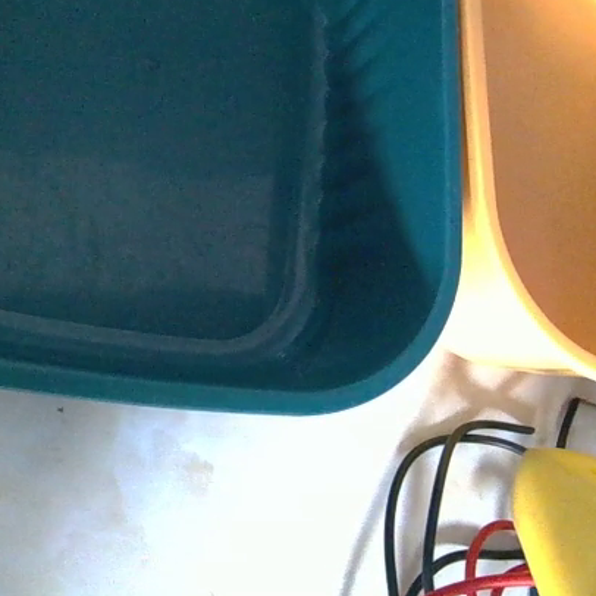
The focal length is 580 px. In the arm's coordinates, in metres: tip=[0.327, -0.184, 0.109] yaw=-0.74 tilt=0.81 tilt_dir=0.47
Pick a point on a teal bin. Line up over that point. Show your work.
Teal bin: pixel (129, 157)
Going straight down, the gripper lands at: (121, 455)
Gap right in the image ≈ -0.003 m
Gap up in the image ≈ 0.099 m
Image right, in the arm's axes = (cos(yaw), sin(yaw)) = (cos(-0.74), sin(-0.74)) = (0.738, -0.674)
Image up, in the arm's axes = (-sin(yaw), cos(yaw)) = (0.674, 0.738)
Move = gap right × image right + gap up × image up = -0.003 × (0.738, -0.674) + 0.099 × (0.674, 0.738) = (0.065, 0.075) m
New position = tip + move = (0.327, -0.184) + (0.065, 0.075) = (0.392, -0.109) m
Length of the move = √(0.065² + 0.075²) = 0.099 m
Lined up already (within 0.02 m)? 0.099 ≥ 0.02, so no
